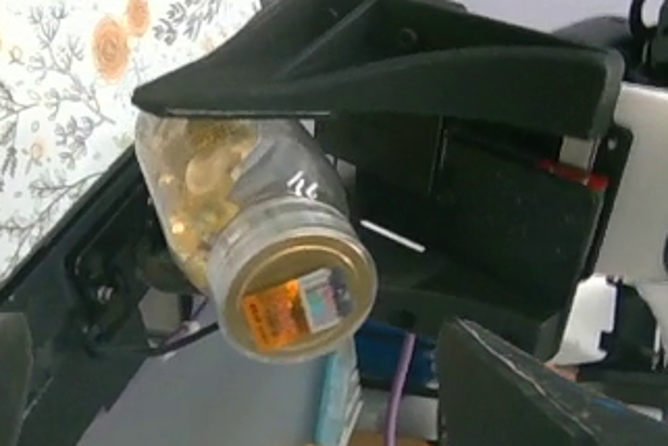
What is the depth gap between the gripper fingertips and the bottle located at column 248, row 199, along the approach direction only? Give it in millimeters. No need to be exact.
roughly 56 mm
How far must the arm move sideways so the gripper is aligned with the bottle located at column 248, row 199? Give it in millimeters. No need to be exact.
right by 3 mm
